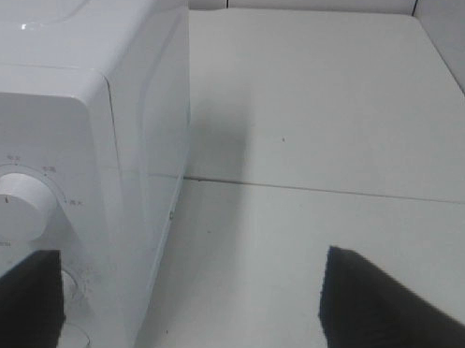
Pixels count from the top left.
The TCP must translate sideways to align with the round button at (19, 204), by 0.090 metres left.
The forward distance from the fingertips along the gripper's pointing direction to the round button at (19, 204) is 0.130 metres.
